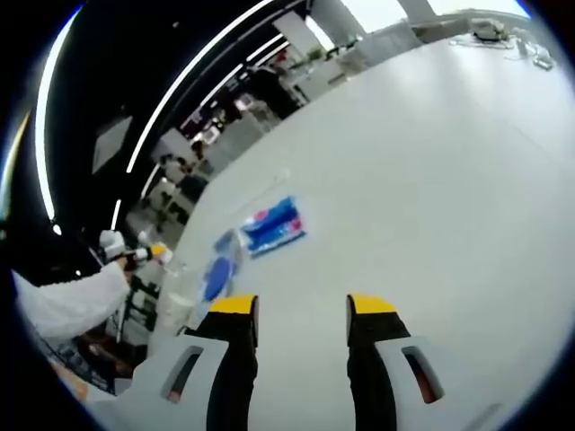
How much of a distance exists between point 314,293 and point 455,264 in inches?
6.62

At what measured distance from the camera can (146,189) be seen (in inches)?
144.48

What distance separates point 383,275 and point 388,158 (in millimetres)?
194

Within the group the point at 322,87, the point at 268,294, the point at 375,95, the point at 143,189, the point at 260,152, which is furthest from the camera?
the point at 143,189

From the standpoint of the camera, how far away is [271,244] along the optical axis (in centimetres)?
32.4

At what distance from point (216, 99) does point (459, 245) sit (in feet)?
12.222

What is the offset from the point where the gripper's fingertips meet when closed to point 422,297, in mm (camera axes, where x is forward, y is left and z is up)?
(10, -106, -27)

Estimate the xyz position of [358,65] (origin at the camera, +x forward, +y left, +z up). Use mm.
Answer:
(2546, -1090, 2582)

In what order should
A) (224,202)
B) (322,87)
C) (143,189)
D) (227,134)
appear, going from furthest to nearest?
(143,189)
(322,87)
(227,134)
(224,202)

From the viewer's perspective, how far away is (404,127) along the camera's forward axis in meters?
0.300

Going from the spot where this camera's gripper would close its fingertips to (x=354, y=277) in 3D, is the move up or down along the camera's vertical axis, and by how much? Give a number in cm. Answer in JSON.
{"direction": "down", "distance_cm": 2.2}

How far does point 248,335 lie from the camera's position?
6.5 centimetres

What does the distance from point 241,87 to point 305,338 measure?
3522mm

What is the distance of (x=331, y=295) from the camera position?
0.668 feet

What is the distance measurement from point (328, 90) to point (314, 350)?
3.193 meters

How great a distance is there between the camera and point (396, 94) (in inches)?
15.40

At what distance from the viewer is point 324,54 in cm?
250.5

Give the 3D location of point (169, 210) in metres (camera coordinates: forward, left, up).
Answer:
(4.006, 3.235, -0.004)

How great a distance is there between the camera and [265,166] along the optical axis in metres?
0.622

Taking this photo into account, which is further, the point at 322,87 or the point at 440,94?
the point at 322,87

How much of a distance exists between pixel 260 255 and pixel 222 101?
343.4 cm

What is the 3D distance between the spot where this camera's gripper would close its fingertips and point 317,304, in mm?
98

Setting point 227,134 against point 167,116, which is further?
point 167,116

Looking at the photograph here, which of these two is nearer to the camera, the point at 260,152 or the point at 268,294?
the point at 268,294

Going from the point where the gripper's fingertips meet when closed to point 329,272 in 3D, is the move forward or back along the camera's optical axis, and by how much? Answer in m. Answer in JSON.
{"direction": "forward", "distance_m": 0.099}

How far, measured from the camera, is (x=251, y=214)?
1.529 feet

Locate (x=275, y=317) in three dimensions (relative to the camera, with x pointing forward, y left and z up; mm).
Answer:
(230, 31, -146)
